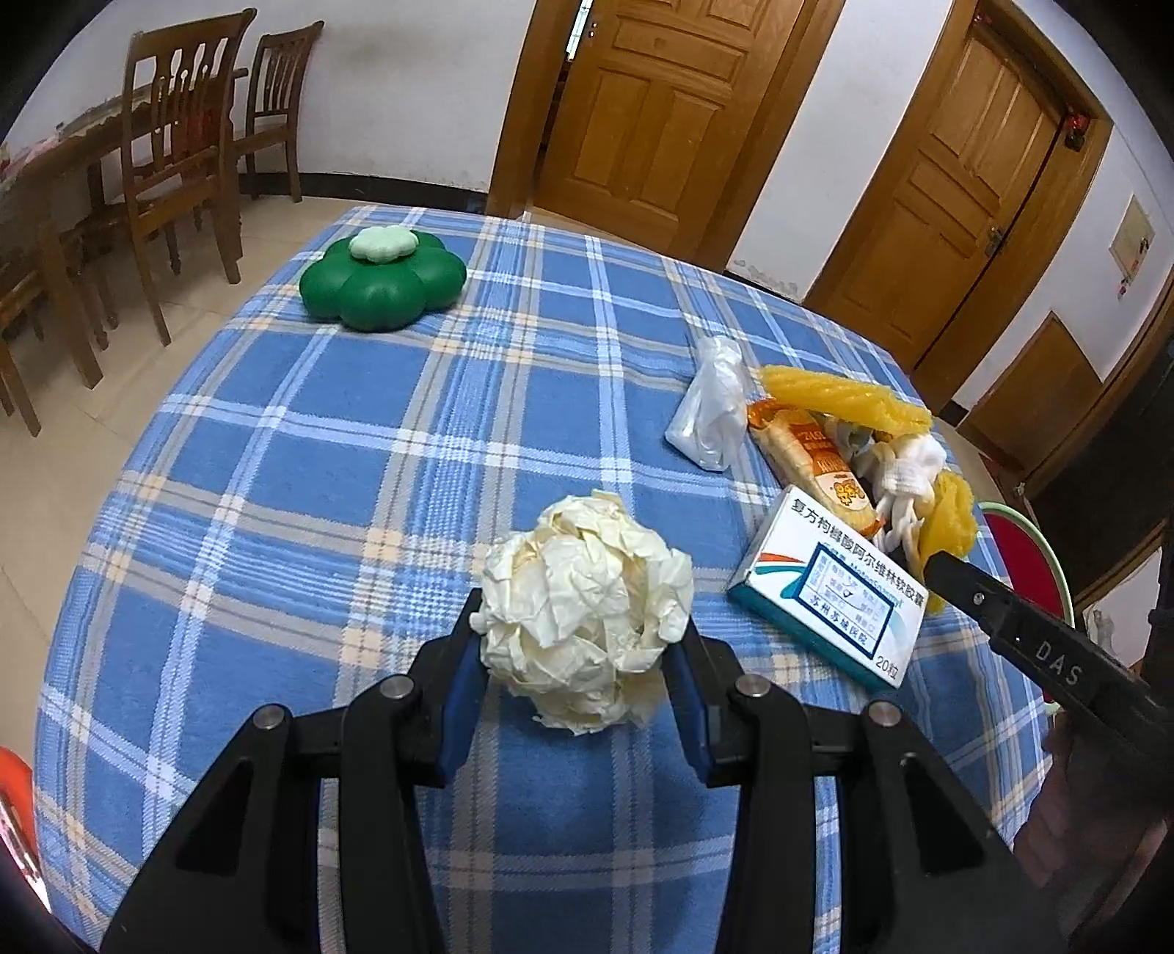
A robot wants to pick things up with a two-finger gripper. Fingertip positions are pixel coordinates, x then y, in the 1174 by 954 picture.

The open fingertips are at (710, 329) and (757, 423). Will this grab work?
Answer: No

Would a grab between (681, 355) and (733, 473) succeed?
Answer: Yes

